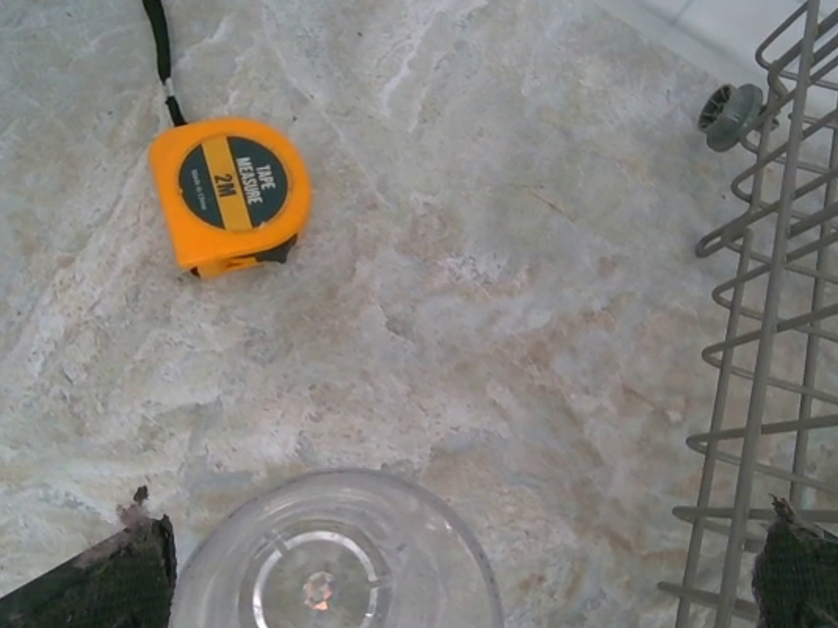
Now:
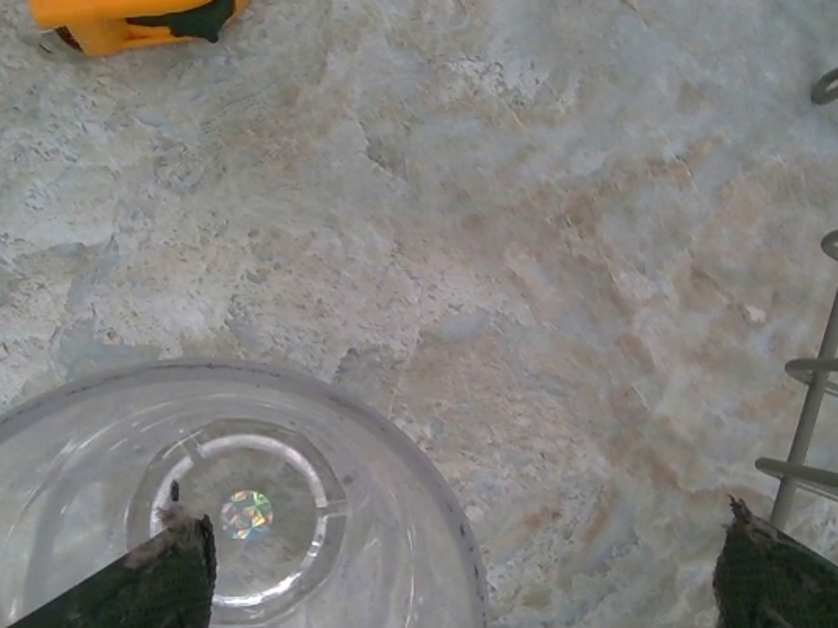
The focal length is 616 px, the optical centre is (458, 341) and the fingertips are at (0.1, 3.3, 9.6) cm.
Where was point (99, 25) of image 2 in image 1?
[216, 263]
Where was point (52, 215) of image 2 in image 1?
[179, 385]
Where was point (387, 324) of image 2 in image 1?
[407, 444]
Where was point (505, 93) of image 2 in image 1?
[477, 277]
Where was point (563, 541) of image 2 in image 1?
[548, 599]
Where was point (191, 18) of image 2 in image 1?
[272, 251]
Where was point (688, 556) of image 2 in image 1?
[646, 606]
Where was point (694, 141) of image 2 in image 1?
[614, 296]
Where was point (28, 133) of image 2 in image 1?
[164, 332]
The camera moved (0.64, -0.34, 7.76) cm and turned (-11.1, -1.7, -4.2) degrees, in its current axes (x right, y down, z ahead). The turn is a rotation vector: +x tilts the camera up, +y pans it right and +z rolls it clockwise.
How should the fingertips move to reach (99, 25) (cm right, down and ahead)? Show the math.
In image 1: (216, 263)
Lens distortion: small
Corrected for the turn = (216, 263) rotated by (11.1, 1.7, 4.2) degrees = (237, 121)
Parallax in x = 237 − 99 = 138 px
Pixels from centre = 237 − 458 = -221 px
Depth = (focal length × move right − pixels from centre × move ahead) / parallax = (616 × 0.64 − (-221) × 7.76) / 138 = (394.24 − (-1714.96)) / 138 = 2109.2 / 138 = 15.3 cm
Right of the camera ≈ -9.1 cm
Down from the camera ≈ -8.0 cm
From the fingertips = (right, down, depth) − fingertips = (-9.1, -8.0, 15.3) − (0.1, 3.3, 9.6) = (-9.2, -11.3, 5.7) cm
Between the fingers? no
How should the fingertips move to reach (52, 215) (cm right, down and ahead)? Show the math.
In image 1: (179, 385)
Lens distortion: small
Corrected for the turn = (179, 385) rotated by (11.1, 1.7, 4.2) degrees = (201, 246)
Parallax in x = 201 − 52 = 149 px
Pixels from centre = 201 − 458 = -257 px
Depth = (focal length × move right − pixels from centre × move ahead) / parallax = (616 × 0.64 − (-257) × 7.76) / 149 = (394.24 − (-1994.32)) / 149 = 2388.56 / 149 = 16.0 cm
Right of the camera ≈ -10.7 cm
Down from the camera ≈ -3.3 cm
From the fingertips = (right, down, depth) − fingertips = (-10.7, -3.3, 16.0) − (0.1, 3.3, 9.6) = (-10.8, -6.6, 6.4) cm
Between the fingers? no
